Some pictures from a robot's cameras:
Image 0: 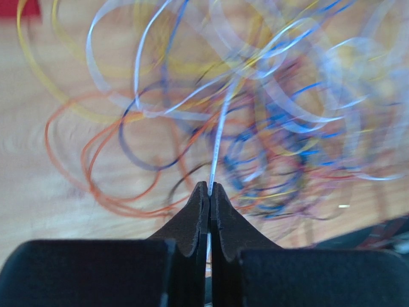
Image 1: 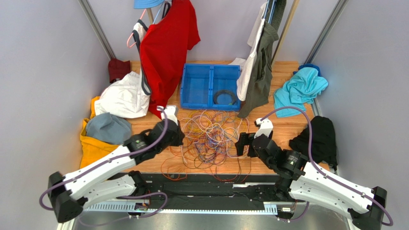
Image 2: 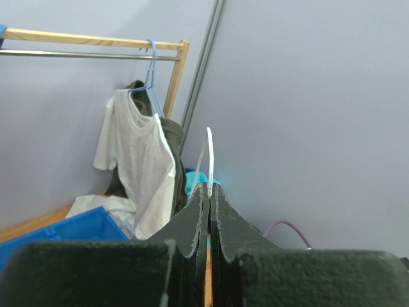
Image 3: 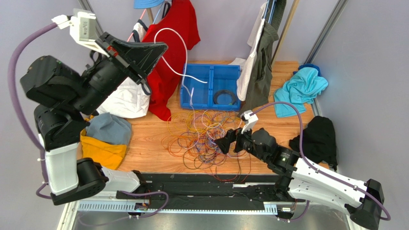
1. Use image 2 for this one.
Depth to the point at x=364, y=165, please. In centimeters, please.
75
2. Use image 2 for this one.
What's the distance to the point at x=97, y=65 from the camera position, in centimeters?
75
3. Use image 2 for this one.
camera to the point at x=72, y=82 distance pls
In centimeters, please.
72
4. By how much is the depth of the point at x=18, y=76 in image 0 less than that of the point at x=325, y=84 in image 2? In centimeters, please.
54
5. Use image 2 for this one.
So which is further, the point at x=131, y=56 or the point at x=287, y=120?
point at x=287, y=120
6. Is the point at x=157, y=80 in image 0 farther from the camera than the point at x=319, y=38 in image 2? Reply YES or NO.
NO.
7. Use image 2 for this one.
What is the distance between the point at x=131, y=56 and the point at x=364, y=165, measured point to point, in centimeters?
67
